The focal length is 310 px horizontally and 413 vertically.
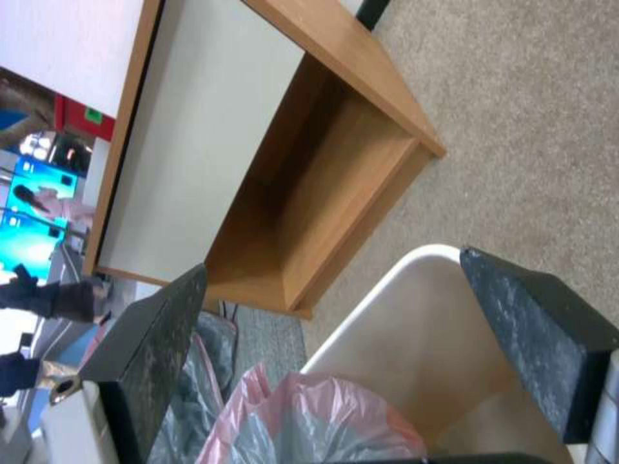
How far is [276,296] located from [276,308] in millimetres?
23

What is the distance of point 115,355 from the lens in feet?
0.245

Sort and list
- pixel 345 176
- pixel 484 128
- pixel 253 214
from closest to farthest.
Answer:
pixel 484 128 < pixel 345 176 < pixel 253 214

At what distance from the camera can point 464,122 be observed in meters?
0.519

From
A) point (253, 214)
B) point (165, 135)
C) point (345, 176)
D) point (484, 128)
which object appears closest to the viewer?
point (165, 135)

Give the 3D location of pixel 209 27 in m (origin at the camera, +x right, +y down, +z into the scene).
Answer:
(-0.107, -0.165, 0.333)

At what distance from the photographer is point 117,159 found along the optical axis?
37.4cm

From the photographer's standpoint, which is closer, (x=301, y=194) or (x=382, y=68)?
(x=382, y=68)

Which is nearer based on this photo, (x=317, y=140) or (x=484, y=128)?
(x=484, y=128)

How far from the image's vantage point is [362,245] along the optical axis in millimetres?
637

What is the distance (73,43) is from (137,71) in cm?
44.8

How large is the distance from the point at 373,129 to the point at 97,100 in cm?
60.2

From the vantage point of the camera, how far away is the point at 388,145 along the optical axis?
542mm

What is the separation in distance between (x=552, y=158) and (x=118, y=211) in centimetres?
58.4

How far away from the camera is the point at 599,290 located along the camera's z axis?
34.3cm

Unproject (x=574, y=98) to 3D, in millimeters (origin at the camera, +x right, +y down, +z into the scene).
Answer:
(339, -131, 399)

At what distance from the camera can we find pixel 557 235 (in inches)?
15.13

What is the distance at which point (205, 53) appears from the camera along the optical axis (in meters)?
0.347

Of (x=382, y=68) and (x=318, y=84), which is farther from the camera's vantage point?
(x=318, y=84)

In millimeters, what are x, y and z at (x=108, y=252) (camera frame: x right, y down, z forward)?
(-300, 21, 466)

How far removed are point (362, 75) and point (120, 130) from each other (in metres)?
0.308

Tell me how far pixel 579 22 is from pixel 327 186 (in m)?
0.424

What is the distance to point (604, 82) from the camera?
379 millimetres
